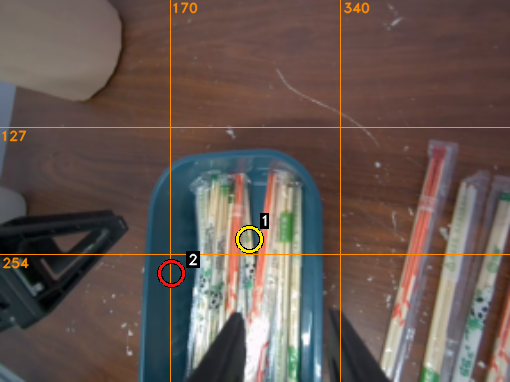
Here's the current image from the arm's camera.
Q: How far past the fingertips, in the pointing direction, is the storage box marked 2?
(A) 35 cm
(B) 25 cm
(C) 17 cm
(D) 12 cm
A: D
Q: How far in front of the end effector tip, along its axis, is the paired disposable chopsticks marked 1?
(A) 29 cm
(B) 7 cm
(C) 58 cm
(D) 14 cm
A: D
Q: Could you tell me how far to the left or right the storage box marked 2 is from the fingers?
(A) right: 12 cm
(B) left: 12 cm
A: B
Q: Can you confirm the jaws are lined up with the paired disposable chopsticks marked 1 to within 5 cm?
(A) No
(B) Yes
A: A
